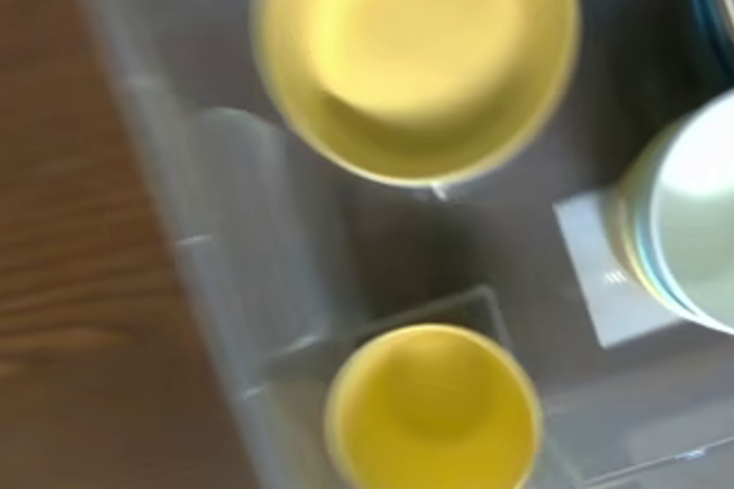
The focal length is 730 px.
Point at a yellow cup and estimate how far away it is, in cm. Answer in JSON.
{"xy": [418, 41], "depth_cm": 31.1}
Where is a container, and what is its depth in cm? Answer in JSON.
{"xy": [712, 429], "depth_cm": 35.6}
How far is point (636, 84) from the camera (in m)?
0.333
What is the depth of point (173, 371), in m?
0.371
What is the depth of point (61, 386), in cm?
37.6
